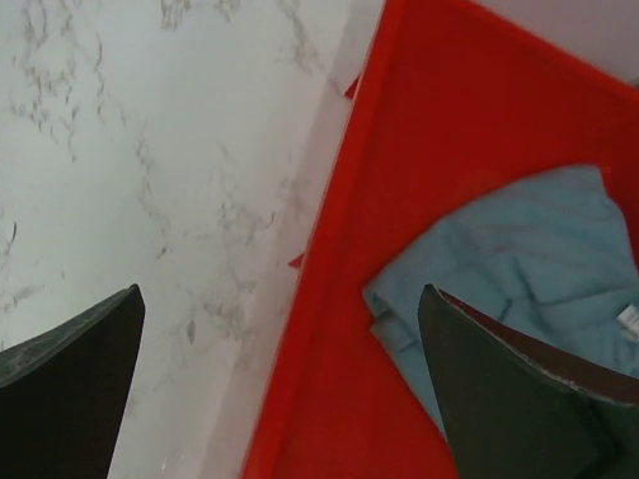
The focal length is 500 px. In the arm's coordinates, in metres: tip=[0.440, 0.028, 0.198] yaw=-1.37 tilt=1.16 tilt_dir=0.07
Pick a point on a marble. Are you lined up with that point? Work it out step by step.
Marble: pixel (116, 109)
Going straight down, the gripper lands at: (196, 342)
Offset right in the picture: about -0.063 m
Offset up in the picture: about 0.158 m
Picture right, in the arm's axes = (cos(yaw), sin(yaw)) = (cos(-1.37), sin(-1.37)) = (0.199, -0.980)
Picture up, in the arm's axes = (-sin(yaw), cos(yaw)) = (0.980, 0.199)
Move = offset right * picture right + offset up * picture up = -0.063 * (0.199, -0.980) + 0.158 * (0.980, 0.199) = (0.142, 0.093) m
New position = tip + move = (0.440, 0.028) + (0.142, 0.093) = (0.582, 0.121) m
Length of the move = sqrt(0.142^2 + 0.093^2) = 0.170 m
Lined up (within 0.02 m)? 0.170 >= 0.02, so no
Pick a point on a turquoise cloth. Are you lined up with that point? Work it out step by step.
Turquoise cloth: pixel (536, 253)
Going straight down, the gripper lands at: (196, 342)
Offset right in the picture: about 0.237 m
Offset up in the picture: about 0.063 m
Picture right, in the arm's axes = (cos(yaw), sin(yaw)) = (cos(-1.37), sin(-1.37)) = (0.199, -0.980)
Picture up, in the arm's axes = (-sin(yaw), cos(yaw)) = (0.980, 0.199)
Move = offset right * picture right + offset up * picture up = 0.237 * (0.199, -0.980) + 0.063 * (0.980, 0.199) = (0.109, -0.220) m
New position = tip + move = (0.440, 0.028) + (0.109, -0.220) = (0.549, -0.192) m
Length of the move = sqrt(0.109^2 + (-0.220)^2) = 0.246 m
Lined up (within 0.02 m)? 0.246 >= 0.02, so no
